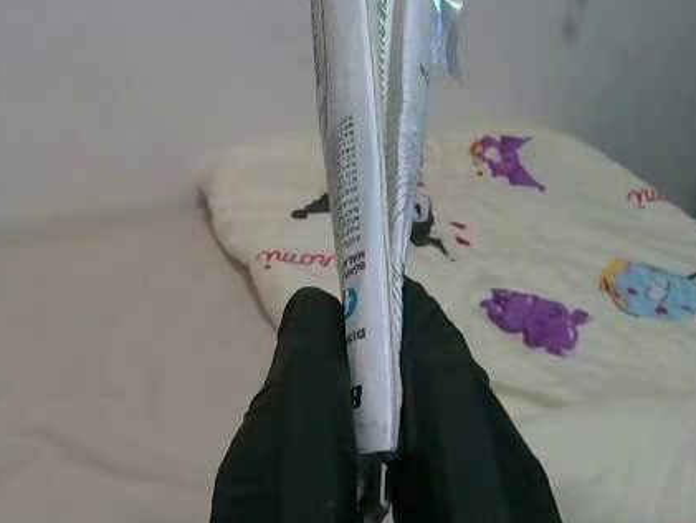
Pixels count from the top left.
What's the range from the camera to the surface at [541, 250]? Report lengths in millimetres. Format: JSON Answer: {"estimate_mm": 898}
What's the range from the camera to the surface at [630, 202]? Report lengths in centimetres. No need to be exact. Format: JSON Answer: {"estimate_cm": 101}
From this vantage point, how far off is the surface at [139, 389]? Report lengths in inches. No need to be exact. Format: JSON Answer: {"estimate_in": 26}
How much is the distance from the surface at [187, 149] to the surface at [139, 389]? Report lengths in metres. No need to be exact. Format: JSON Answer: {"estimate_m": 0.38}
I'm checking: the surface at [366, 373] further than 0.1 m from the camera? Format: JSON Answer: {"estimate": false}
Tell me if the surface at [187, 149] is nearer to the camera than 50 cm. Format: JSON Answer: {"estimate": false}
